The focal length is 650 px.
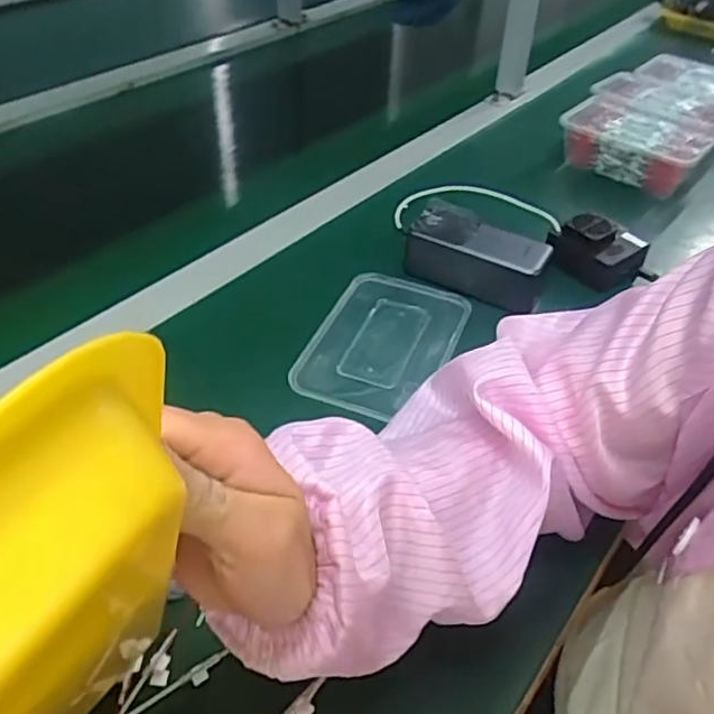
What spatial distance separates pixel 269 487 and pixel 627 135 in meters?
0.699

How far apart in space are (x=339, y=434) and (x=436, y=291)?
0.322 m

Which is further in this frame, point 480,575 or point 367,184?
point 367,184

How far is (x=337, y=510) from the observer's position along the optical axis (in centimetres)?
25.7

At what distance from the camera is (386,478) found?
0.295 meters

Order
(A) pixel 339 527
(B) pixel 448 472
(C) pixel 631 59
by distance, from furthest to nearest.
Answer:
(C) pixel 631 59, (B) pixel 448 472, (A) pixel 339 527

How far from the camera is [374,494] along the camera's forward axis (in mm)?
286

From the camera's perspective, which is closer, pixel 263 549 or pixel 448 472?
pixel 263 549

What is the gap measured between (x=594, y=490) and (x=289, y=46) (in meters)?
0.980

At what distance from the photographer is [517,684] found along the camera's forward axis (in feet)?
1.201

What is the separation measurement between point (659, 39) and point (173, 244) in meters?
0.937

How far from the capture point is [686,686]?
26.1 centimetres

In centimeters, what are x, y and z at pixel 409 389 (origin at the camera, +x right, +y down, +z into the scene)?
(4.2, 2.6, 52.4)

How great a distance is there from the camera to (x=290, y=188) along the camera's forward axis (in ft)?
3.349

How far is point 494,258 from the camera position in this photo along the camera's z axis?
58.9cm

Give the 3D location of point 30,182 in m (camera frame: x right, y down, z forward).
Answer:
(-0.433, -0.232, 0.883)

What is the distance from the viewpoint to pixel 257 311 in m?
0.641

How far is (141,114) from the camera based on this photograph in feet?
3.021

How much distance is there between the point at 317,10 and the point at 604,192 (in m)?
0.689

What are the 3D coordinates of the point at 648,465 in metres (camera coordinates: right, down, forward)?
(0.159, 0.059, 0.351)

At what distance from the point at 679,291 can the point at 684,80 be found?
75.2 centimetres

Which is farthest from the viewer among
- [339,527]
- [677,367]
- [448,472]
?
[448,472]

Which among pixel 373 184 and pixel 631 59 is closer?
pixel 373 184
